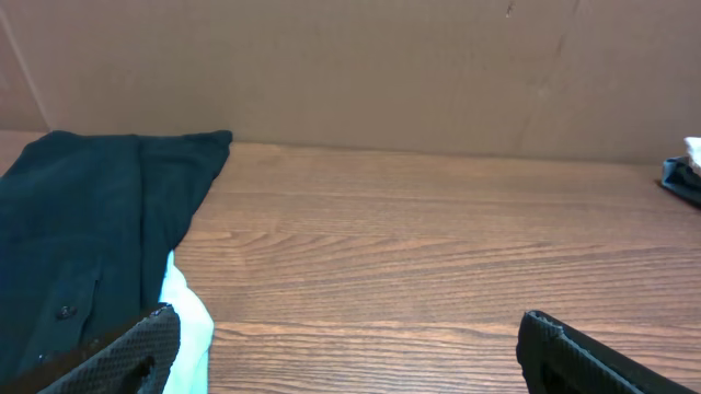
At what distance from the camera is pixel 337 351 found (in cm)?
27.7

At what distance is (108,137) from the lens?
1.729 feet

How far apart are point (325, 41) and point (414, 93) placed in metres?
0.16

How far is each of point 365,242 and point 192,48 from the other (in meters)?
0.39

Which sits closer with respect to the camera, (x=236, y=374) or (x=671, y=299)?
(x=236, y=374)

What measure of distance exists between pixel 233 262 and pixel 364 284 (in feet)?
0.43

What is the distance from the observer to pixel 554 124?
62.1cm

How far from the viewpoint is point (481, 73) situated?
1.839 feet

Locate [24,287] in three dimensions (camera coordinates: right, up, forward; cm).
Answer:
(-26.1, -7.1, 28.1)

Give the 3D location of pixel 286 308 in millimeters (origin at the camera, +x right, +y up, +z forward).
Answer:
(-57, -96, 311)

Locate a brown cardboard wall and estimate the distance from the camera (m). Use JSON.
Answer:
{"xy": [362, 67], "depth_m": 0.546}

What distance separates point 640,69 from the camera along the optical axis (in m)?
0.57

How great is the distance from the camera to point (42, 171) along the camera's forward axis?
42.2 centimetres

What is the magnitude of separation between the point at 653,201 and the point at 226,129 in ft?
2.27

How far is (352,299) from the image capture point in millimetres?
326

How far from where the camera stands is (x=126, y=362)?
7.4 centimetres

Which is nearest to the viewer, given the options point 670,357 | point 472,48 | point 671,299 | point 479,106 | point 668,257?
point 670,357

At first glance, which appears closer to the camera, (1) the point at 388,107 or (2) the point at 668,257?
(2) the point at 668,257
